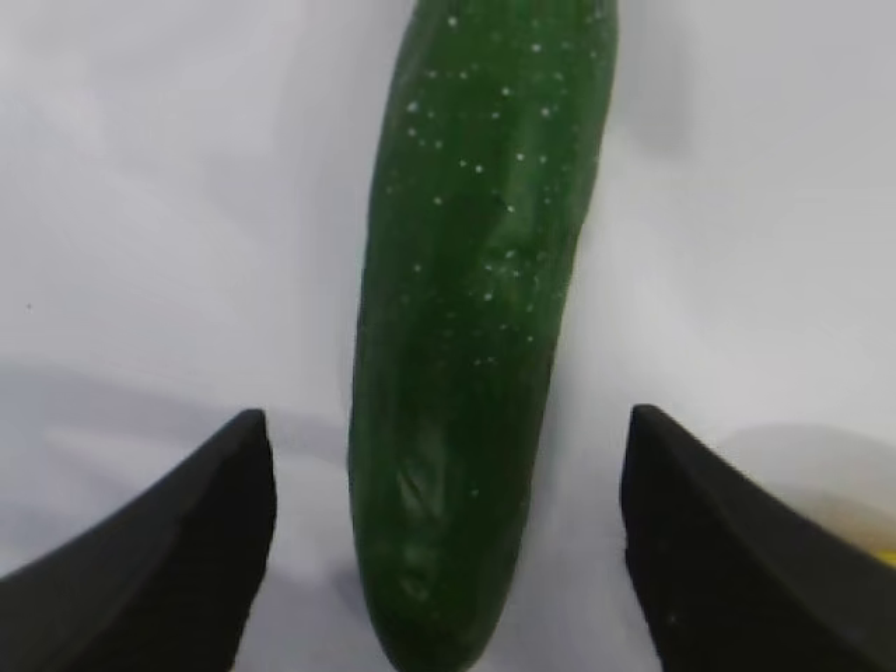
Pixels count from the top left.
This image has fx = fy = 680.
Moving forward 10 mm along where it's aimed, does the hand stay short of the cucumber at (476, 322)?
yes

